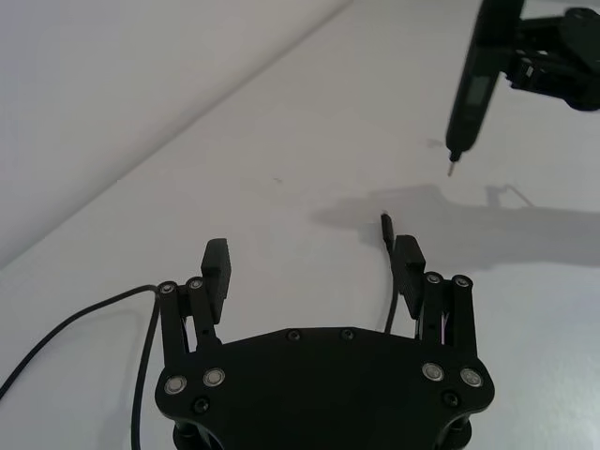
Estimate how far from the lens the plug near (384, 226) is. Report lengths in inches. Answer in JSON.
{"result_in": 14}

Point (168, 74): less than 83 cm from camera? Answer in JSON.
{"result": true}

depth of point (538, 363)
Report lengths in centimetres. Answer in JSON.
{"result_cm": 27}

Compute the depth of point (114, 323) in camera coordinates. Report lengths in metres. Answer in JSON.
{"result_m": 0.36}

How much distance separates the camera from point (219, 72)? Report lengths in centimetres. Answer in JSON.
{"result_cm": 61}

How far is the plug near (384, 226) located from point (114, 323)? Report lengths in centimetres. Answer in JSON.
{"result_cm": 29}

